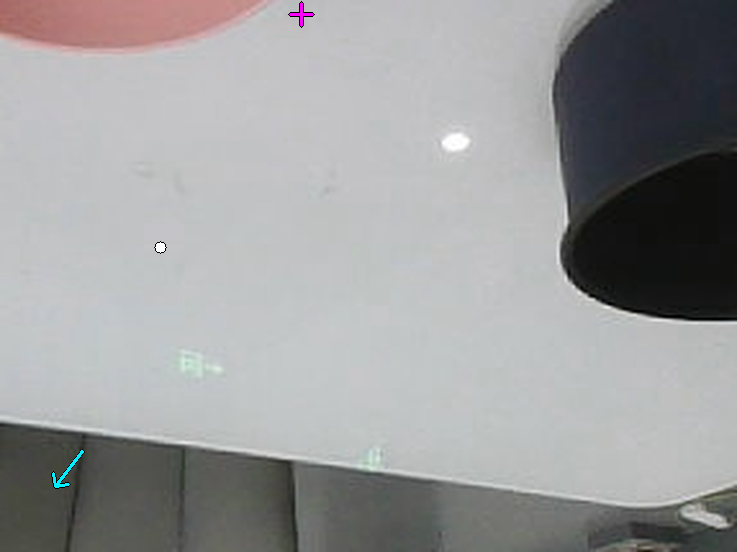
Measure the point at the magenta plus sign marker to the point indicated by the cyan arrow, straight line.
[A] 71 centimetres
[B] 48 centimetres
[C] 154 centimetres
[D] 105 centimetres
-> D
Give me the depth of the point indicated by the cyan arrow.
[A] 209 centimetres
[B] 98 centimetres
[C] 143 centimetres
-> C
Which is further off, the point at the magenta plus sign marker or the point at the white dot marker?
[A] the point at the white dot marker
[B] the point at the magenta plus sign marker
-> A
